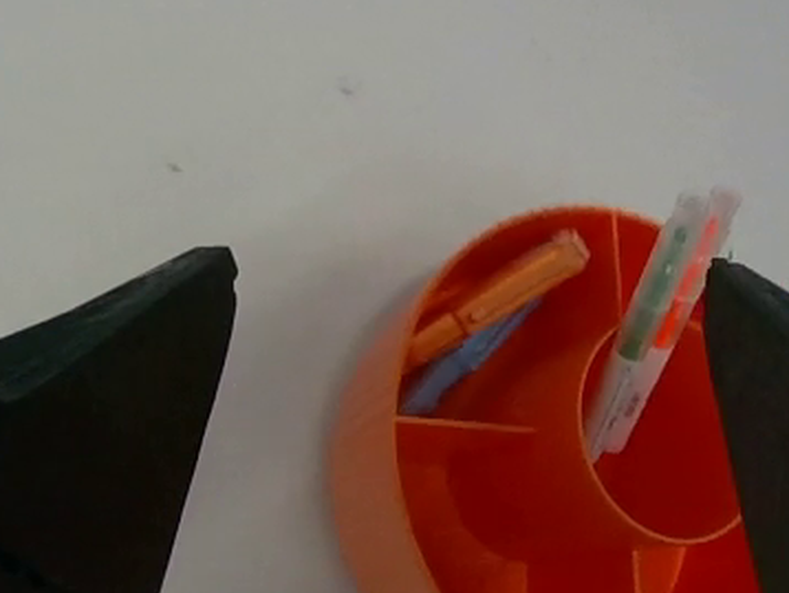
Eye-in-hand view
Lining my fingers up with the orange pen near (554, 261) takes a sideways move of two centimetres to the right.
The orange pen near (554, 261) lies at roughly twenty-six centimetres from the camera.
